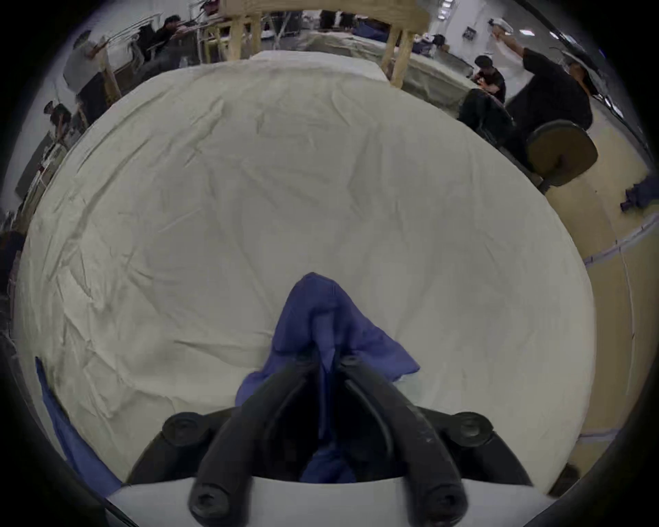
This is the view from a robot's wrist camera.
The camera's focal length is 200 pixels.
Operator: Of the spot at 480,181 and the spot at 235,251, which has the smaller depth?
Robot: the spot at 235,251
Operator: Tell me the distance between the spot at 235,251 and the spot at 376,304. Answer in mm.
Robot: 103mm
Operator: Is the spot at 231,187 at less than 70mm from the camera? Reply YES or NO.
Robot: NO
Operator: The spot at 487,336 nearer to the lens than the spot at 471,165? Reply YES or NO.
Robot: YES
Operator: Give me the depth of the spot at 398,349. Answer in mm.
Robot: 119mm
Operator: Along the viewing direction, how far away is the spot at 376,304, in mm?
Robot: 127mm
Operator: Kindly provide the distance between the spot at 480,181 and the spot at 398,349. Answer in mm.
Robot: 264mm
